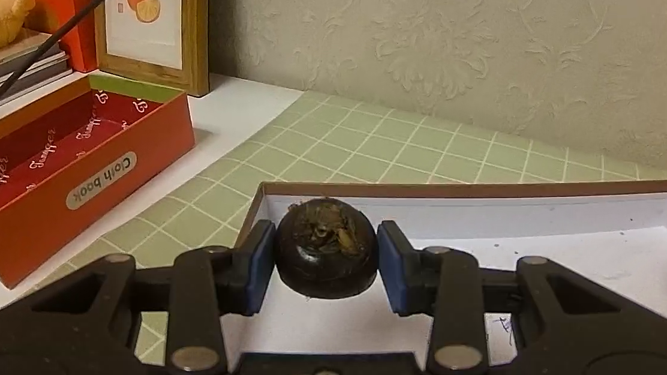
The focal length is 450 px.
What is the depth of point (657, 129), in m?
0.371
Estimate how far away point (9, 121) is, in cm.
39.0
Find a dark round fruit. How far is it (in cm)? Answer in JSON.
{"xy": [327, 249], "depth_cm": 13.8}
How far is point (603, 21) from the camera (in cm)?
36.5
